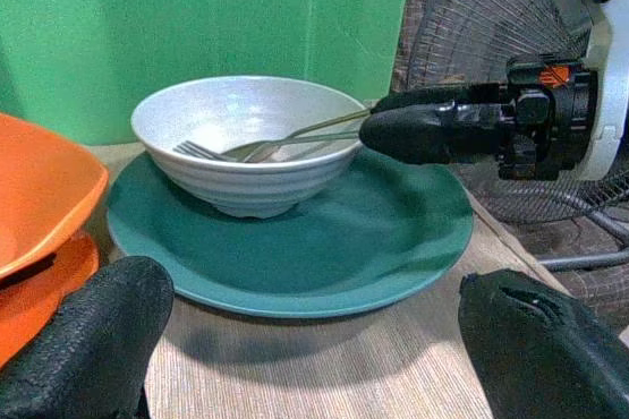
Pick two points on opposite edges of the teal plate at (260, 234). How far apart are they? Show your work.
True size: about 19.3 cm
Endpoints: (114, 237), (471, 232)
Size in pixels = sqrt((471 - 114)^2 + (237 - 232)^2) = 357 px
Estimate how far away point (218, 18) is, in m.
0.360
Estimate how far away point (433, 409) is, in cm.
20.0
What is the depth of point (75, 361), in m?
0.063
